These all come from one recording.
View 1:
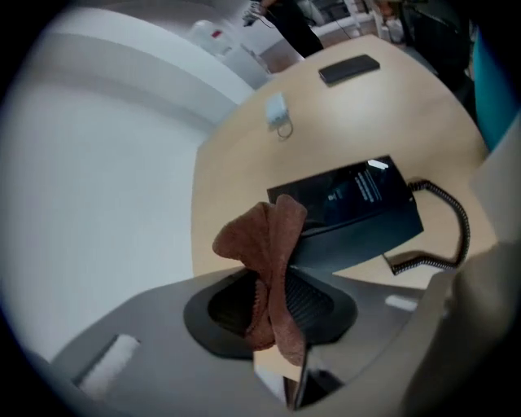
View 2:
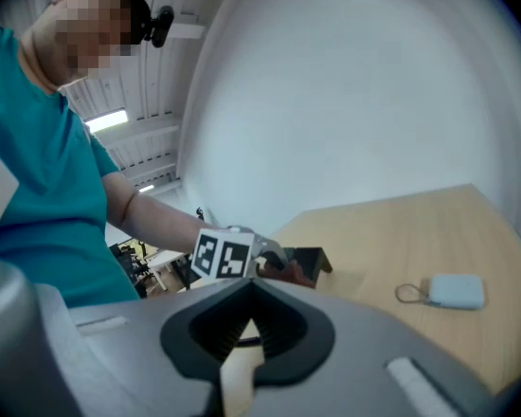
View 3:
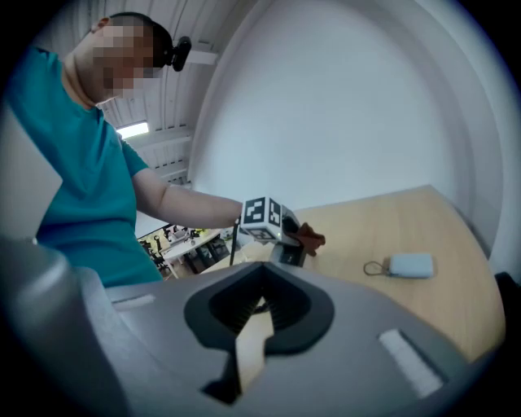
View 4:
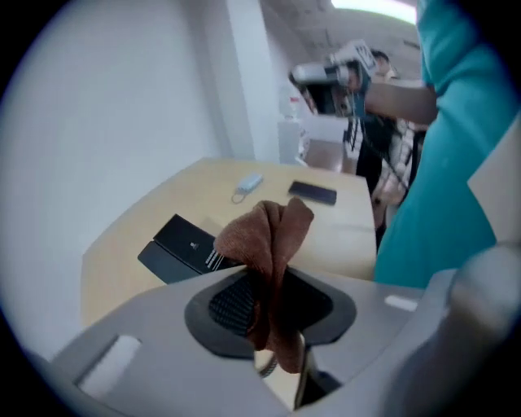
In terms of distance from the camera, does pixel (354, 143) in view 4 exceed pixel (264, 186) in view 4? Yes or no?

yes

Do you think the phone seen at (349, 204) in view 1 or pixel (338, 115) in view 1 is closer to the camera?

the phone seen at (349, 204) in view 1

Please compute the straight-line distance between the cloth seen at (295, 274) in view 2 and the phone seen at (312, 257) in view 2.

approx. 7.0 cm

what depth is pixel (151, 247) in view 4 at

approx. 16.5 cm

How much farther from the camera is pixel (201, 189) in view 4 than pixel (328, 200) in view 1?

33.1 cm

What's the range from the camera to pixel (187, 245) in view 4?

approx. 19.5 cm

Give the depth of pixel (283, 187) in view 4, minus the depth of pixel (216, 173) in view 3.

-167.2 cm

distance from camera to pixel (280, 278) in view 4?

approx. 9.8 cm

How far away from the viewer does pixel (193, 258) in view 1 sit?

approx. 53.0 cm

